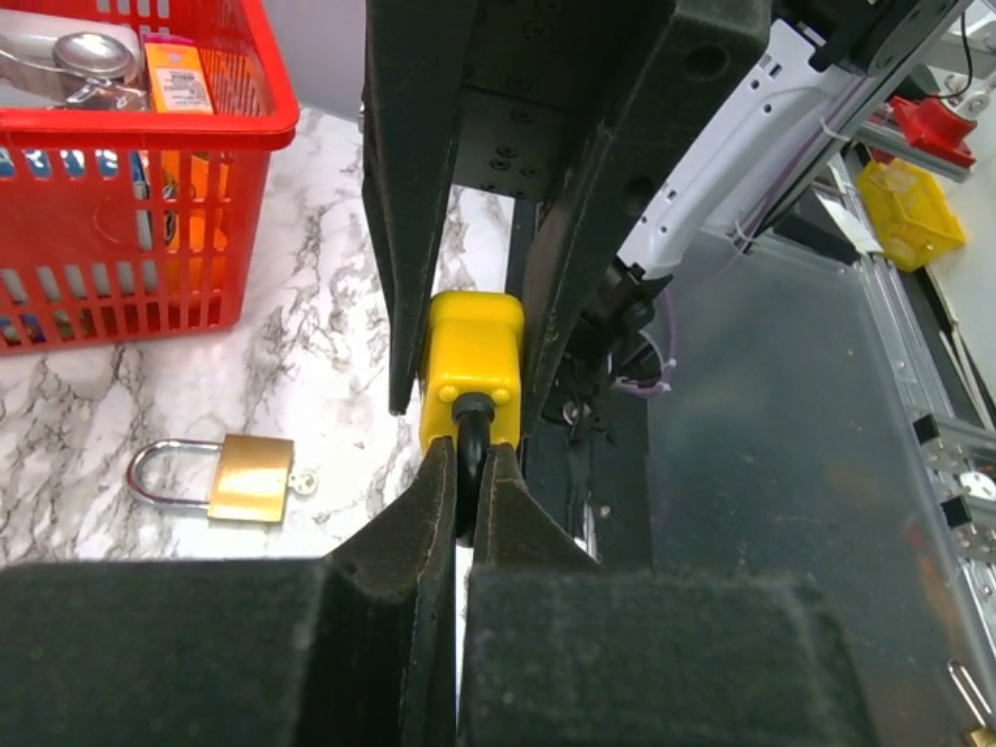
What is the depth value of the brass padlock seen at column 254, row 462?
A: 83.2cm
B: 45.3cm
B

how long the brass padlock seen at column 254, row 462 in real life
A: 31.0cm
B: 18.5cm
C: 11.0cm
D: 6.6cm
C

